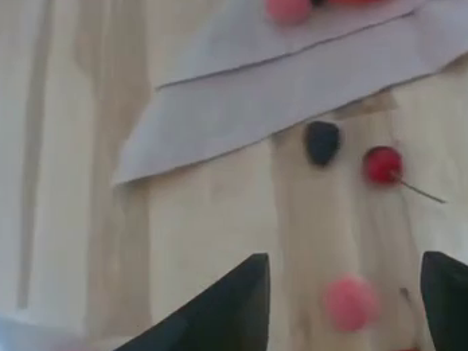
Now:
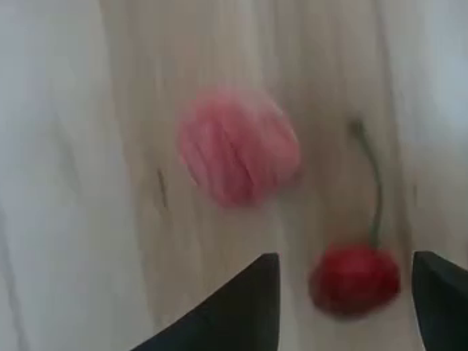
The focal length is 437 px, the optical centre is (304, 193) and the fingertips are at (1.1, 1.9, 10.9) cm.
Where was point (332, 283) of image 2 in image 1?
out of view
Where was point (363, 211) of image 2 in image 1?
[409, 332]
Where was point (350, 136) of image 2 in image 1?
[400, 294]
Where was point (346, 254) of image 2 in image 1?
out of view
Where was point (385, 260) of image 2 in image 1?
out of view
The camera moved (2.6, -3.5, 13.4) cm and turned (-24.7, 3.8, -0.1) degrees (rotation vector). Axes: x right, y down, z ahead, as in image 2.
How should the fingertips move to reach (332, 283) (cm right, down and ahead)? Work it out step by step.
In image 1: out of view, so can't triangulate
Depth ≈ 11.2 cm
Right of the camera = (x - centre x) · depth / focal length = (332 - 304) · 11.2 / 437 = 0.7 cm
Down from the camera = (y - centre y) · depth / focal length = (283 - 193) · 11.2 / 437 = 2.3 cm
Offset = (right, down, depth) - fingertips = (0.7, 2.3, 11.2) - (1.1, 1.9, 10.9) = (-0.4, 0.4, 0.3) cm
Would the fingertips close on that exact spot? yes
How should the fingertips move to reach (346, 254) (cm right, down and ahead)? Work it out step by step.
In image 1: out of view, so can't triangulate
Depth ≈ 11.3 cm
Right of the camera = (x - centre x) · depth / focal length = (346 - 304) · 11.3 / 437 = 1.1 cm
Down from the camera = (y - centre y) · depth / focal length = (254 - 193) · 11.3 / 437 = 1.6 cm
Offset = (right, down, depth) - fingertips = (1.1, 1.6, 11.3) - (1.1, 1.9, 10.9) = (0.0, -0.3, 0.4) cm
Would the fingertips close on that exact spot? yes
